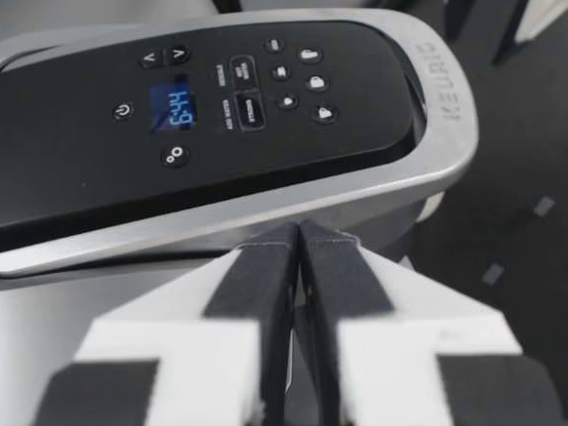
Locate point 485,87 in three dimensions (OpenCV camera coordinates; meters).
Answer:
(0.190, -0.119, 0.582)

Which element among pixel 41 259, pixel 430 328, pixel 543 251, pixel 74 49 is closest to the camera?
pixel 430 328

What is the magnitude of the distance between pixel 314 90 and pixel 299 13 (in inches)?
1.87

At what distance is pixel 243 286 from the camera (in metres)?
0.083

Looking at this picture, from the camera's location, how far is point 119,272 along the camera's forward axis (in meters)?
0.226

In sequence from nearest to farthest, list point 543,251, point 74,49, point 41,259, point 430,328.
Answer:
1. point 430,328
2. point 41,259
3. point 74,49
4. point 543,251

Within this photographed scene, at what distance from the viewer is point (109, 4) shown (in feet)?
0.983

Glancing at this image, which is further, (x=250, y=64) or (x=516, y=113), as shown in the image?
(x=516, y=113)

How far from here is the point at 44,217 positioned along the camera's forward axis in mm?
229

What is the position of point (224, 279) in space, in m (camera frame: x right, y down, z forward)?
(-0.008, 0.009, 0.085)

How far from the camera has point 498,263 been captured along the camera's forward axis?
0.505 meters

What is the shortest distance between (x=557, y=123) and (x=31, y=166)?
467mm

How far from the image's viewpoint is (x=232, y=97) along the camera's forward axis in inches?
9.65

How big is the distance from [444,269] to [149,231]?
33.8 cm

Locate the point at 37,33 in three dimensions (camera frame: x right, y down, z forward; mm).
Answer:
(-111, -81, 282)

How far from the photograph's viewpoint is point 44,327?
0.217 meters

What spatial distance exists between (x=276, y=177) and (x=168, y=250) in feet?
0.158

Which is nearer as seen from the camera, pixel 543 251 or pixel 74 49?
pixel 74 49

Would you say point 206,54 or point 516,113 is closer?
point 206,54

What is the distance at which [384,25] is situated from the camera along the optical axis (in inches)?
10.67

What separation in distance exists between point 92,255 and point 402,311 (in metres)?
0.178

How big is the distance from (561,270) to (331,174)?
1.097 ft

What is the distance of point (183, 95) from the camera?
24.8cm
